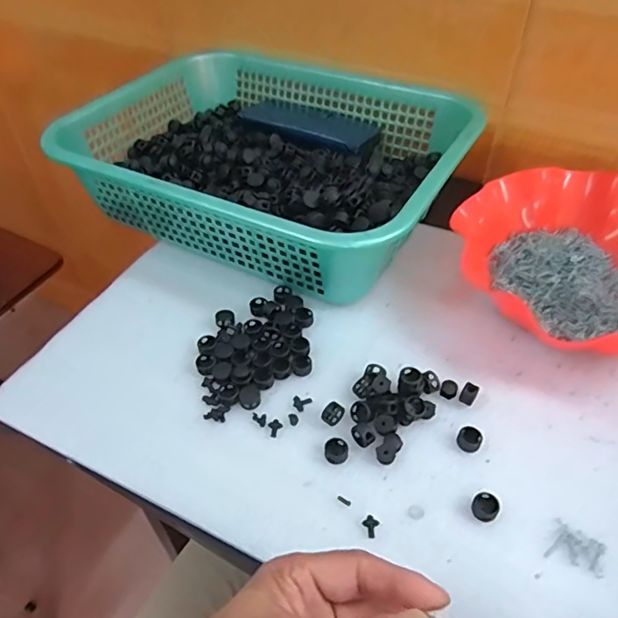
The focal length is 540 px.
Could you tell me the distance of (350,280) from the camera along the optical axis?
47.9 centimetres

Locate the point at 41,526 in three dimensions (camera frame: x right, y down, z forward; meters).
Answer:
(-0.556, 0.452, 1.119)

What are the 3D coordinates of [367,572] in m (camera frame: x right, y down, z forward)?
(0.028, 0.127, 0.260)

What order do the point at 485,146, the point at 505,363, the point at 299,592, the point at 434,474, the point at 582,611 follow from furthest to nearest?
the point at 485,146 → the point at 505,363 → the point at 434,474 → the point at 582,611 → the point at 299,592

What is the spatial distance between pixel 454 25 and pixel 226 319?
15.22 inches

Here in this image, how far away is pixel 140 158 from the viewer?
60.4 centimetres

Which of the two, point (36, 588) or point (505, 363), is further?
point (36, 588)

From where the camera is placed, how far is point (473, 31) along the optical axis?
55.7cm

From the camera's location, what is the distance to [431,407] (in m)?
0.41

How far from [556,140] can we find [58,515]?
3.752 ft

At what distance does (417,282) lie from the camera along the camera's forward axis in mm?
521

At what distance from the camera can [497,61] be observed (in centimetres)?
56.5

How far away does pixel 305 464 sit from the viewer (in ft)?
1.28

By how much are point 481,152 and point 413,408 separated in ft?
1.22

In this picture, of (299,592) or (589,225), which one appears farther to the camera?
(589,225)

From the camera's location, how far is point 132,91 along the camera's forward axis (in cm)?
62.5

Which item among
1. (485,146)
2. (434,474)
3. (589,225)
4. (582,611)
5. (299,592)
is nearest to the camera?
(299,592)

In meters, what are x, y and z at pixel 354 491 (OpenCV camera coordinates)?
(0.032, 0.128, 0.376)

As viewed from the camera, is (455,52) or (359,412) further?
(455,52)

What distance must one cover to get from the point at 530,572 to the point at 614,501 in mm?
83

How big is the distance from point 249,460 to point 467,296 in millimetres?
256

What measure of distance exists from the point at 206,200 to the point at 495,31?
1.124 feet

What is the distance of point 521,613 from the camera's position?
0.32 metres
